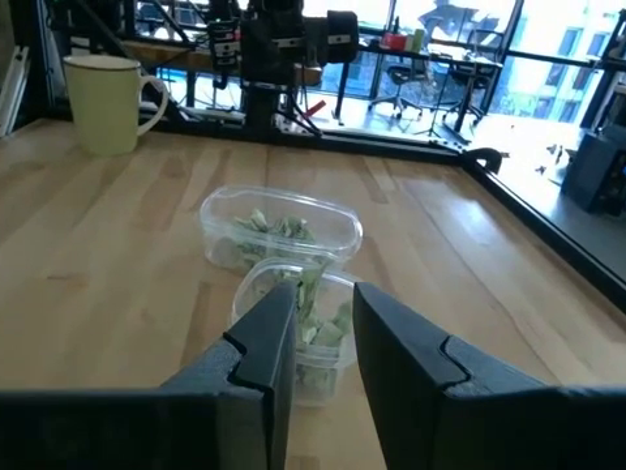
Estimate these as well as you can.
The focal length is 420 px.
- Which is further off, pixel (80, 426) or pixel (286, 270)?
A. pixel (80, 426)
B. pixel (286, 270)
- B
- What is the true 3D distance from pixel (449, 184) to pixel (556, 29)?
A. 448.5 centimetres
B. 266.9 centimetres
- A
- Give me the depth of pixel (556, 29).
A. 414.5 centimetres
B. 863.7 centimetres
- A
- What is the distance between the camera and pixel (449, 184)?
A. 67.8 centimetres
B. 34.6 centimetres
C. 132.6 centimetres
- A
- So how far away from us is pixel (344, 405) in this picture?
A. 12.8 centimetres
B. 27.1 centimetres
- B
- Quick one: pixel (595, 136) nearer the lens than pixel (384, 62)?
A. Yes
B. No
- A
